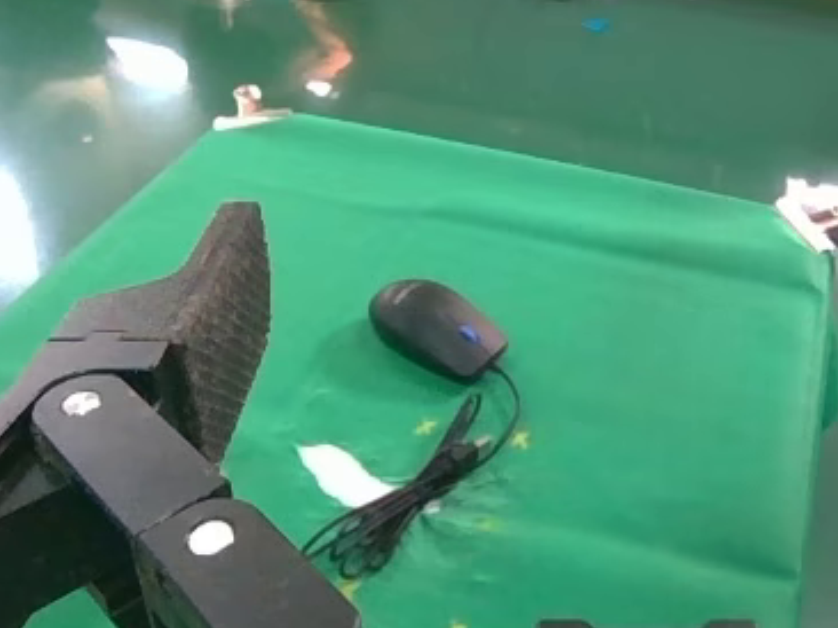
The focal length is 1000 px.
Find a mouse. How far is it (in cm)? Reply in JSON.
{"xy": [429, 324], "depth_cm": 70.5}
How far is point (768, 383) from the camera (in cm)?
70.8
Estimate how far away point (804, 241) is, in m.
0.837
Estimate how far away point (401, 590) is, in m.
0.560
